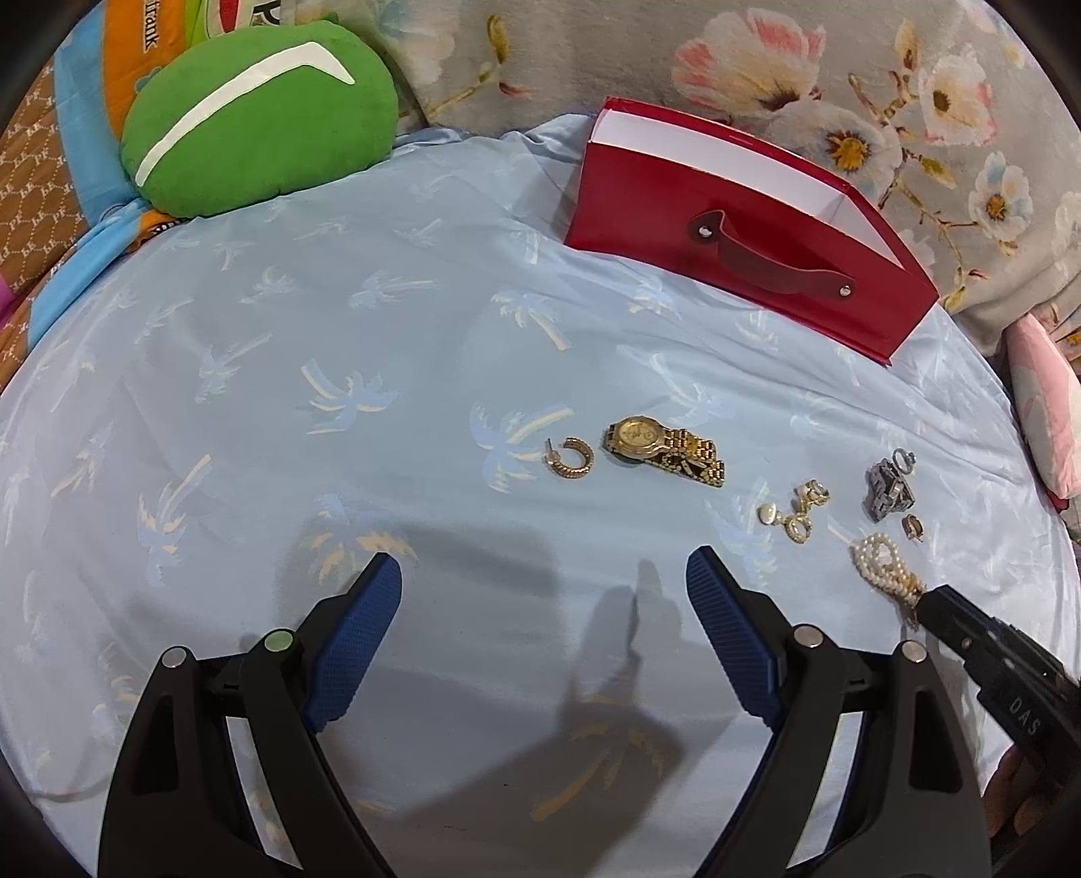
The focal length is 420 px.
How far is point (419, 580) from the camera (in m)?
0.125
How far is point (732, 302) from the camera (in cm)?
26.8
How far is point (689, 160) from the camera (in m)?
0.396
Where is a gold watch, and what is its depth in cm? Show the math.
Position in the image: (663, 450)
Endpoints: (661, 468), (673, 429)
Apparent size = √((673 − 661)² + (468 − 429)²) = 41 px
Physical size ≈ 1.7 cm
Depth = focal length × physical size ÷ apparent size = 420 × 1.7 ÷ 41 = 17.4 cm
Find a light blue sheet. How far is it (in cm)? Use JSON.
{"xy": [338, 406], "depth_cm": 16.5}
